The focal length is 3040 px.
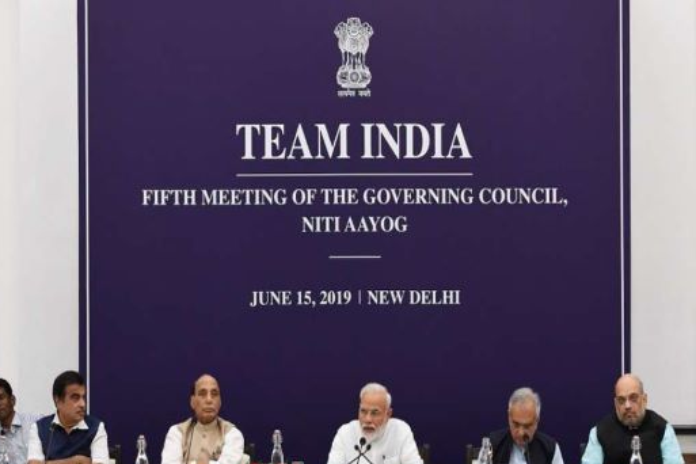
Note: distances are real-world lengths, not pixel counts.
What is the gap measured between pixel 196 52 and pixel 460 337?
187 cm

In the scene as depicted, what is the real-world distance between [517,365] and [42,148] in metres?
2.67

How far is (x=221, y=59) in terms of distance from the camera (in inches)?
575

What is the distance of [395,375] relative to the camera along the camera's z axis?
48.1 feet

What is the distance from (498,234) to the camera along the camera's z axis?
1468cm

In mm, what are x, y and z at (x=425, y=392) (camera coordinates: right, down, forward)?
(372, 773, 14638)

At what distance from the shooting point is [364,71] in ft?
48.2

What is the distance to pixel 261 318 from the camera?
14.6 metres

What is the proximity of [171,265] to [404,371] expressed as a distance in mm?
1233

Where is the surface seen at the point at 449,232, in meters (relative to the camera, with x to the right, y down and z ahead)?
(0.49, 0.00, 14.71)

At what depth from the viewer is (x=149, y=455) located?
14741 mm

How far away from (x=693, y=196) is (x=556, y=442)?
2270 millimetres

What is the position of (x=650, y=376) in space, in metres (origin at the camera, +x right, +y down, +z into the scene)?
(1.53, 0.73, 15.42)

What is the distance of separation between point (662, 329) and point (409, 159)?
1.71 metres

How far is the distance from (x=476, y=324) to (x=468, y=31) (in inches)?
55.6

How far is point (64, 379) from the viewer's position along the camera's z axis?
1309 centimetres

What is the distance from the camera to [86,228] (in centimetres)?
1445

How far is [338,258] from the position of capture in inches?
580
